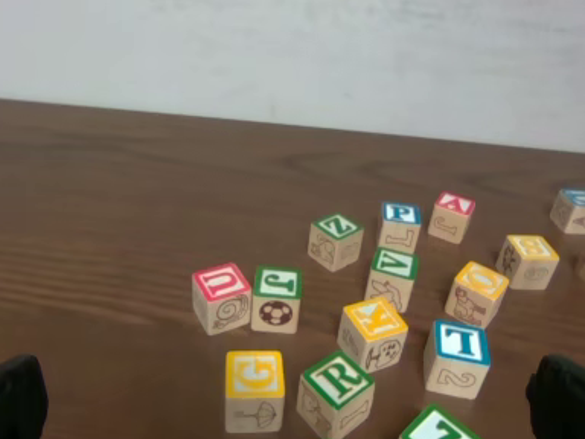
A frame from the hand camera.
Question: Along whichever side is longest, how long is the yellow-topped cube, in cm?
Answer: About 4.1 cm.

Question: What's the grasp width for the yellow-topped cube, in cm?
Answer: About 2.9 cm.

